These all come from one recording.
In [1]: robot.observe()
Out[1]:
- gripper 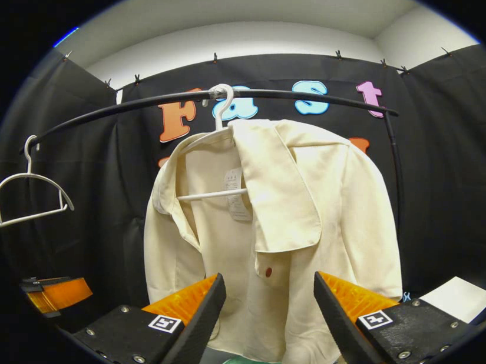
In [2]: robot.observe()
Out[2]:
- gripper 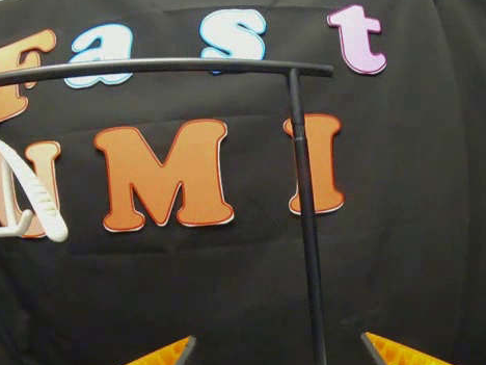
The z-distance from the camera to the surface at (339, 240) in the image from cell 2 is 89.2 cm.
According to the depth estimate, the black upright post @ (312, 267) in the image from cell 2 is 41.2 cm from the camera.
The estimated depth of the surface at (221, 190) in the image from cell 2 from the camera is 84.7 cm.
